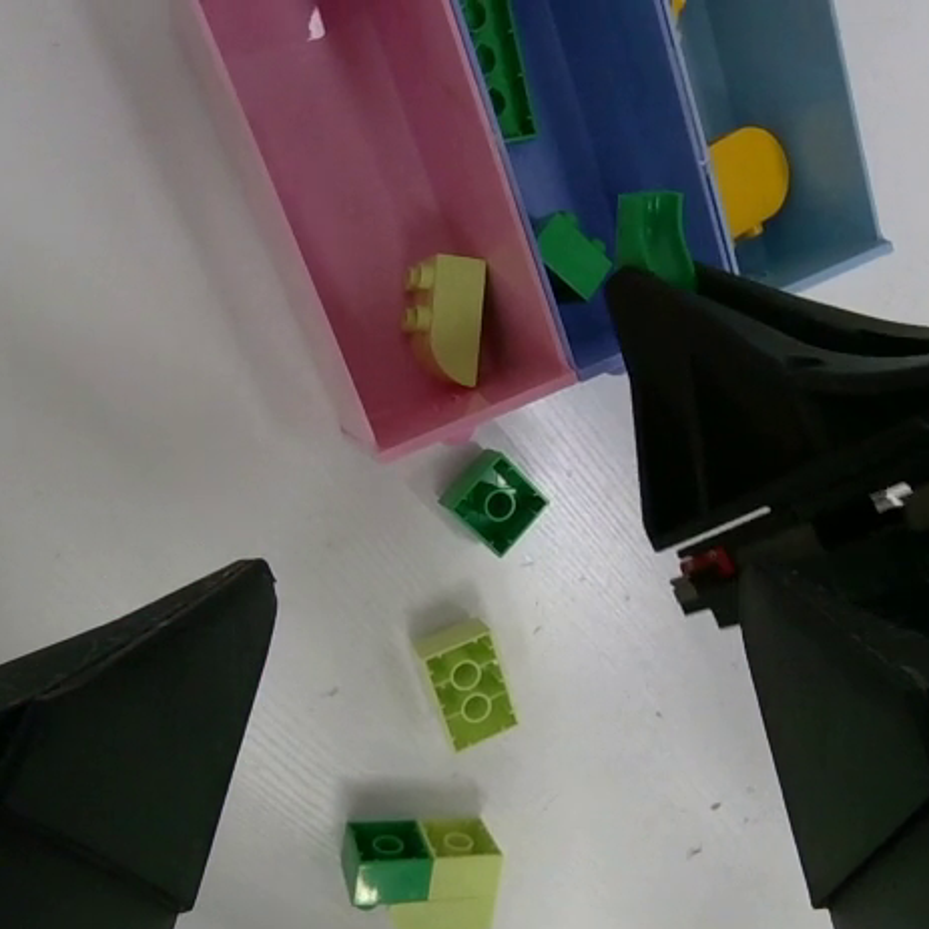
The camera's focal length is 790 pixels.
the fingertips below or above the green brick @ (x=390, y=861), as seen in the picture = above
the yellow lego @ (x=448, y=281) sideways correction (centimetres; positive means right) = -2.4
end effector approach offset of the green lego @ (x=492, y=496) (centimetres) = 12.5
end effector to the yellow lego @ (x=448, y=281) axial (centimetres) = 16.0
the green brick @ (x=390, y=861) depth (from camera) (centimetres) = 32.1
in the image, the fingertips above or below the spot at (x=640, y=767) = above
